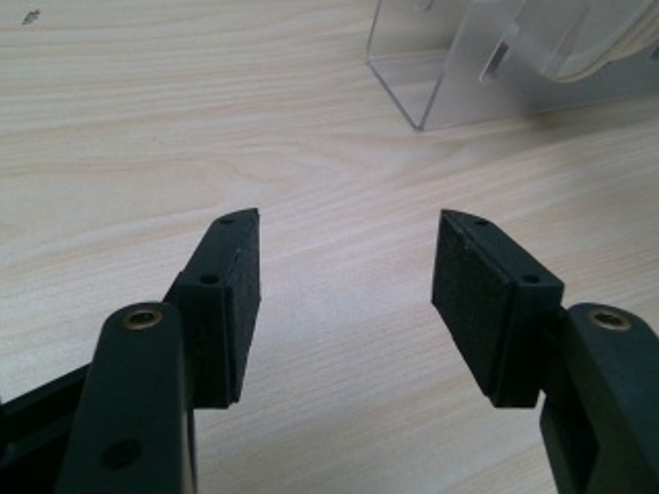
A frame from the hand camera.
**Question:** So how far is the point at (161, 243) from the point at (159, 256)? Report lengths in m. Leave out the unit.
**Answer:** 0.006

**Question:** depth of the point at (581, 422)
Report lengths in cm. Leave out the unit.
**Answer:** 7.0

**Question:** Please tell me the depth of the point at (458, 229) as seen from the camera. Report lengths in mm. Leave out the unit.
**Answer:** 99

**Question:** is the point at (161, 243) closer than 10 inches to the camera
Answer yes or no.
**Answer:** Yes

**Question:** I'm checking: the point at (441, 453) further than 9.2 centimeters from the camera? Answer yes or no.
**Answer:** Yes

